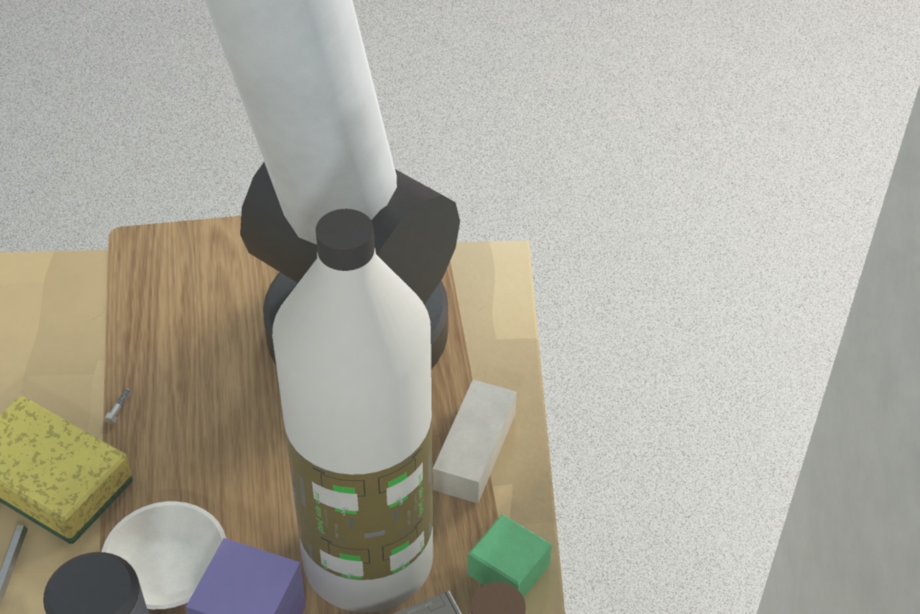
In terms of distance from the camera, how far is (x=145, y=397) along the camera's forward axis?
1.081 meters

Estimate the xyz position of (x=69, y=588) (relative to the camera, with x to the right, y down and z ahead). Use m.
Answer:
(-0.218, 0.157, 0.819)

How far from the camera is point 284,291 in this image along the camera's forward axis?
110.4 cm

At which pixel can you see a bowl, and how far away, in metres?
[167,549], 0.989 metres

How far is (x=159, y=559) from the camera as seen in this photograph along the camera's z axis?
983 millimetres

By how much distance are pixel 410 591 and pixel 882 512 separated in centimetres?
45.6

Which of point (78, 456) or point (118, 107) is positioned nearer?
point (78, 456)

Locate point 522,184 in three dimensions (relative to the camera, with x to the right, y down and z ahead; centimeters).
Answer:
(9.7, -19.0, 227.4)

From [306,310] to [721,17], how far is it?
192.3cm

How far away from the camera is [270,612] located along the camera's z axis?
90.2 cm

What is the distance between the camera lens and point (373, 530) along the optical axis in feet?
2.926

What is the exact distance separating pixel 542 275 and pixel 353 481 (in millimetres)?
1315

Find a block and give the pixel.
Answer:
(474, 441)

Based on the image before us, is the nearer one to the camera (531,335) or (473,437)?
(473,437)

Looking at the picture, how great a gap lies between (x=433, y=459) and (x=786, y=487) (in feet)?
3.176

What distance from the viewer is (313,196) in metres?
0.943

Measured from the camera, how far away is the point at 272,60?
834 mm

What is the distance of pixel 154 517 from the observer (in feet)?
3.263

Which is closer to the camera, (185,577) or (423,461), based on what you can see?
(423,461)
